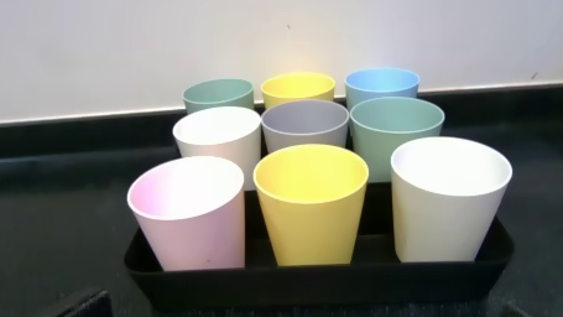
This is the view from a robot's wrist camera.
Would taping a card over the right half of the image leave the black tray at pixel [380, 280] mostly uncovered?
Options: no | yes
no

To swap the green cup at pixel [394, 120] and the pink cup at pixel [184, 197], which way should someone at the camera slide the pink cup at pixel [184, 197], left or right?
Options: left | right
right

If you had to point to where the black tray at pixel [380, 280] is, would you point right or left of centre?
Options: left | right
right

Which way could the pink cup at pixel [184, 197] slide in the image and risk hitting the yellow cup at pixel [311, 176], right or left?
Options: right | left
right

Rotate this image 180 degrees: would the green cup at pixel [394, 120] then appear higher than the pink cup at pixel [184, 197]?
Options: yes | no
no

